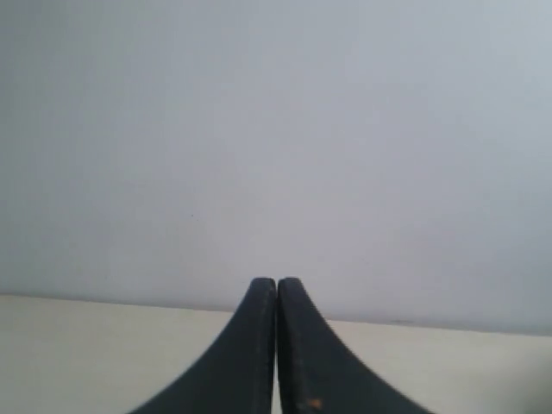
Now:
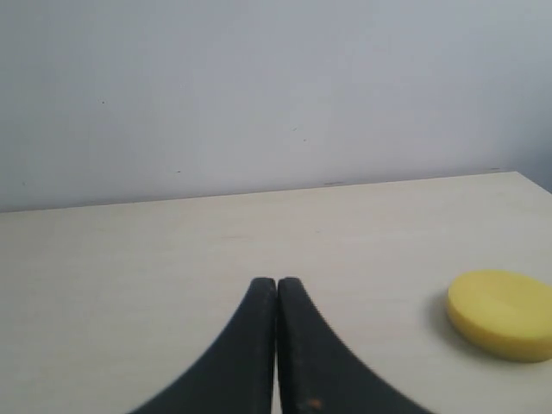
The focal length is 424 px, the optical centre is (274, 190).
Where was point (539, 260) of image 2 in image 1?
out of view
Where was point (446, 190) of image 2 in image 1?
[528, 354]
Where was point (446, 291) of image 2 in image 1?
out of view
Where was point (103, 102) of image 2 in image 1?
[194, 218]
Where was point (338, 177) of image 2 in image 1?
[409, 318]
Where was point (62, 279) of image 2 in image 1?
[129, 393]
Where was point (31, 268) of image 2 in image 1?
[103, 374]
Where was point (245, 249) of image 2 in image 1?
hidden
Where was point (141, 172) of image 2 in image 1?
[216, 284]
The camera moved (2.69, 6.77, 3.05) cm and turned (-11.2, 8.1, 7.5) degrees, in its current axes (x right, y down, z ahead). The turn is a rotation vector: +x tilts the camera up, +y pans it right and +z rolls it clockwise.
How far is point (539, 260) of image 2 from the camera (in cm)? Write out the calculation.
In image 1: out of view, so can't triangulate
Estimated depth ≈ 50.3 cm
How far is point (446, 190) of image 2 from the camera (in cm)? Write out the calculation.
In image 1: (528, 354)
Lens distortion: small
Without the rotation = (528, 354) rotated by (11.2, -8.1, -7.5) degrees = (455, 230)
Shift in y = 230 - 190 = 40 px
Pixels from centre = 230 - 190 = 40 px
Depth = (focal length * move down - pixels from centre * move ahead) / shift = (424 * 6.77 - 40 * 3.05) / 40 = (2870.48 - 122) / 40 = 2748.48 / 40 = 68.7 cm
